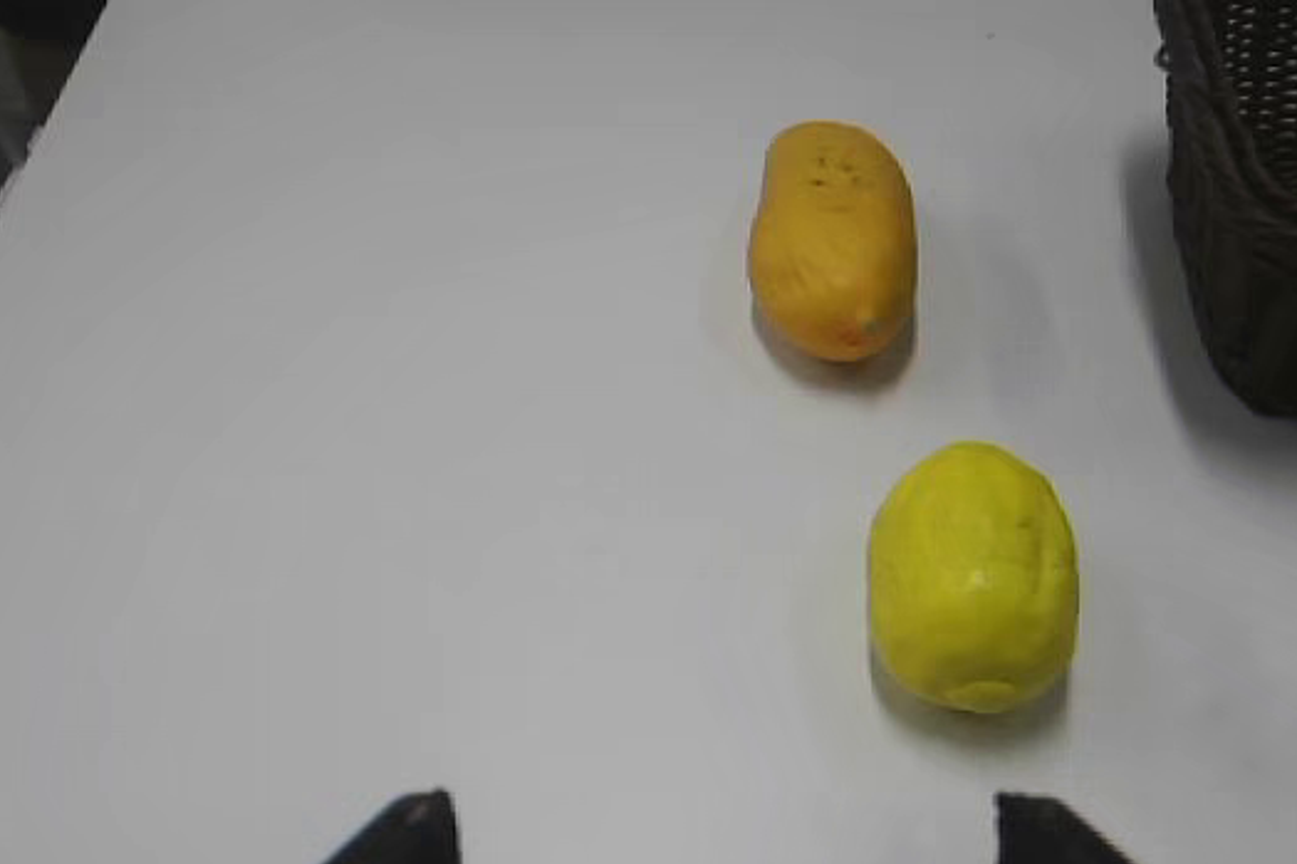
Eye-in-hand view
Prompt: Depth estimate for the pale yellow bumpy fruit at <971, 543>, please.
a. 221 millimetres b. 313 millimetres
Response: b

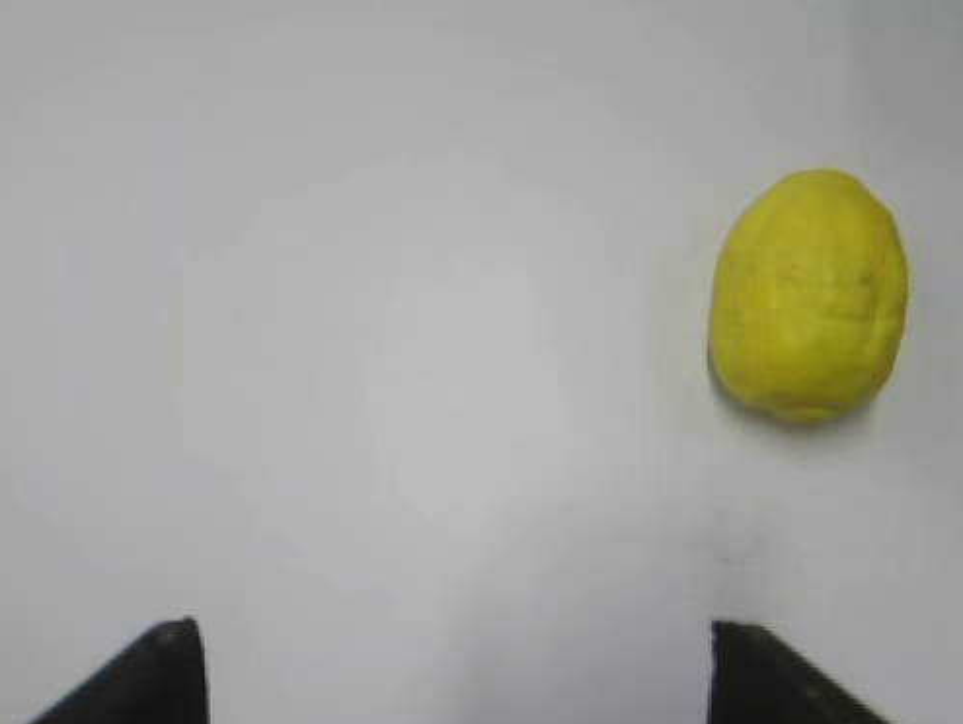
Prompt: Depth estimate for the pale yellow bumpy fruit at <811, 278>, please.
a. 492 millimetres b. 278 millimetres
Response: b

